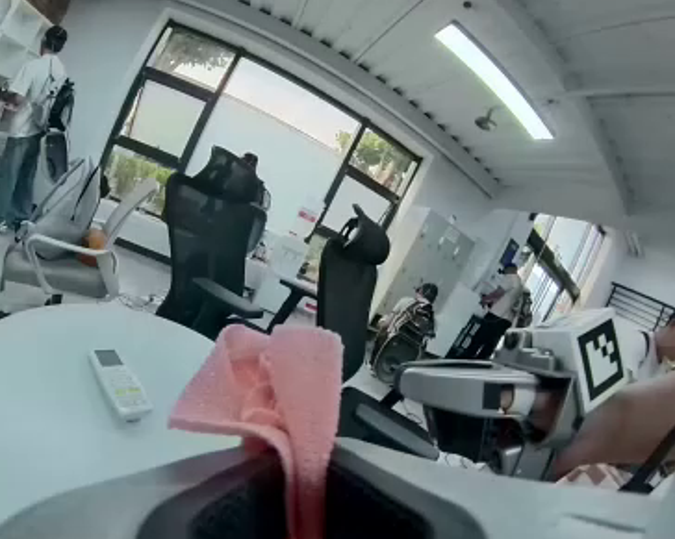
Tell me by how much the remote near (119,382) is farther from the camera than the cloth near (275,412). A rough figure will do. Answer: 21cm
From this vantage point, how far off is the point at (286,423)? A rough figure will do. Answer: 8cm
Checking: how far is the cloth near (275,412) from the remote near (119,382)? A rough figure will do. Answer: 36cm
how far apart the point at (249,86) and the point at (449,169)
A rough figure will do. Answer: 282cm
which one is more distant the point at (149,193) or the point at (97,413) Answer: The point at (149,193)
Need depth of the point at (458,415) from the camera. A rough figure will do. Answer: 19cm
